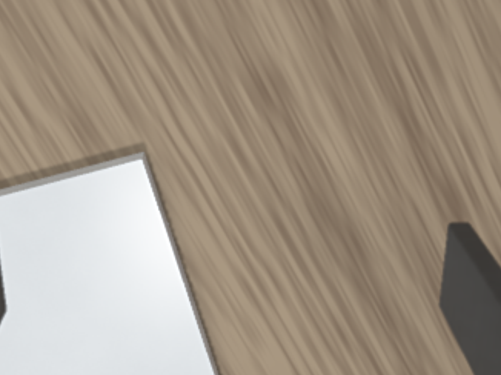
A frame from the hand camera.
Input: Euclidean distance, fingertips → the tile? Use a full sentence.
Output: The distance separating the tile from the fingertips is 13 cm.
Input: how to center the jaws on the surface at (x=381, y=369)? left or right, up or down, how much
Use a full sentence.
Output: In the plane at right angles to the fingers, the tool must move to align with the surface at (x=381, y=369) by 6 cm right and 11 cm down.
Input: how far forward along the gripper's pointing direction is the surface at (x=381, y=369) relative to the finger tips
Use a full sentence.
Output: Depth-wise, along the approach, the surface at (x=381, y=369) lies in front of the fingers by 9 cm.
